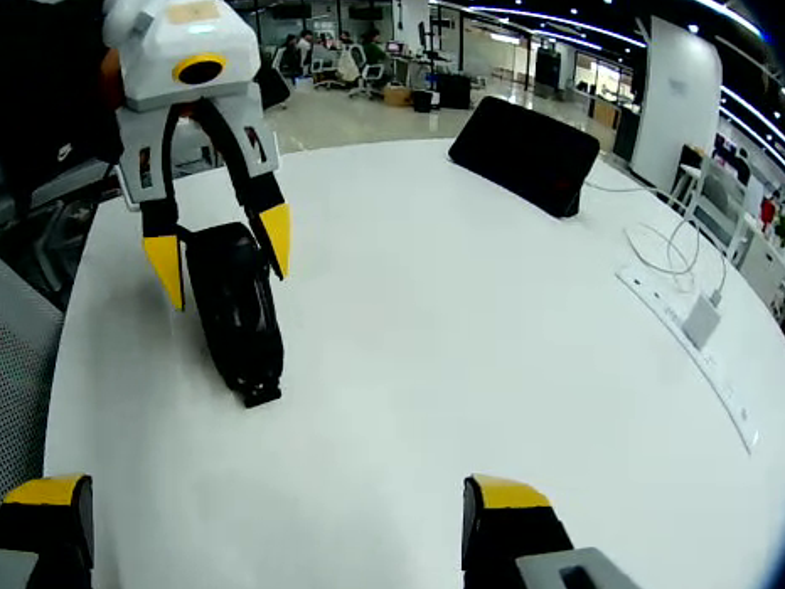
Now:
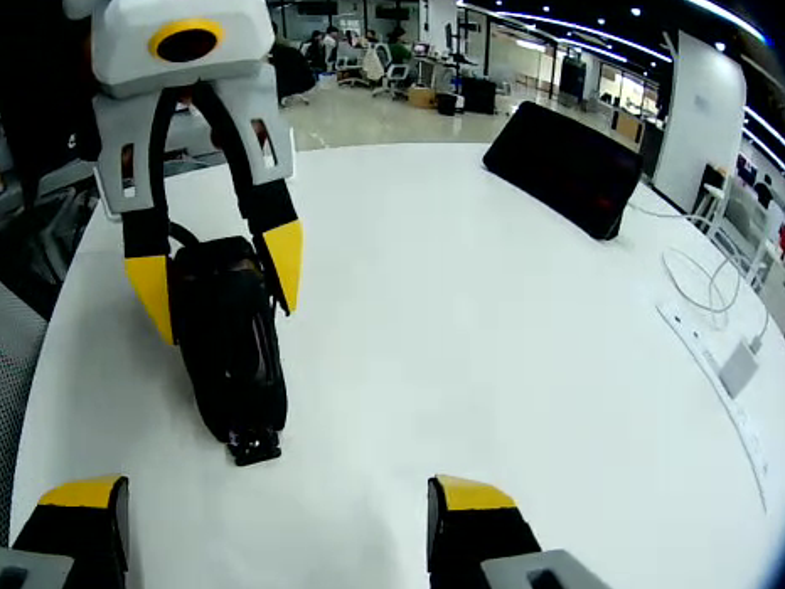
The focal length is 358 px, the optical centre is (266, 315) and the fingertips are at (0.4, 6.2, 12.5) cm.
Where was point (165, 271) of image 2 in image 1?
[178, 248]
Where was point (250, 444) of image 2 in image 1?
[255, 387]
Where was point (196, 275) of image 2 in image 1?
[208, 248]
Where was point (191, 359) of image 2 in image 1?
[204, 315]
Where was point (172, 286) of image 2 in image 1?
[188, 260]
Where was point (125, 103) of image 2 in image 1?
[143, 115]
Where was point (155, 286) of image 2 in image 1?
[169, 261]
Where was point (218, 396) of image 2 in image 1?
[226, 346]
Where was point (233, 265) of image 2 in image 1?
[235, 241]
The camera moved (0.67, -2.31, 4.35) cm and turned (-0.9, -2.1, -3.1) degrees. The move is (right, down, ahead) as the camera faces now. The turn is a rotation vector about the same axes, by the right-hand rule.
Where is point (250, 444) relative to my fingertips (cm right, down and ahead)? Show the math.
Same point in image 1: (255, 387)
Lens distortion: too large to triangulate
Depth by eye ≈ 16.7 cm
Right of the camera ≈ -0.8 cm
Down from the camera ≈ 6.3 cm
Offset = (right, down, depth) - fingertips = (-0.8, 6.3, 16.7) - (0.4, 6.2, 12.5) = (-1.2, 0.1, 4.2) cm
Between the fingers? no
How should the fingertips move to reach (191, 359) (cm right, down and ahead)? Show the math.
Same point in image 1: (204, 315)
Lens distortion: small
With the camera's turn undone = (204, 315) rotated by (0.9, 2.1, 3.1) degrees = (218, 306)
Shift in y = 306 - 359 = -53 px
Pixels from centre = 306 - 315 = -9 px
Depth = (focal length × move down - pixels from centre × move ahead) / shift = (358 × (-2.31) - (-9) × 4.35) / (-53) = (-826.98 - (-39.15)) / (-53) = -787.83 / (-53) = 14.9 cm
Right of the camera = (x - centre x) × depth / focal length = (191 - 266) × 14.9 / 358 = -3.1 cm
Down from the camera = (y - centre y) × depth / focal length = (359 - 315) × 14.9 / 358 = 1.8 cm
Offset = (right, down, depth) - fingertips = (-3.1, 1.8, 14.9) - (0.4, 6.2, 12.5) = (-3.5, -4.4, 2.4) cm
Between the fingers? no
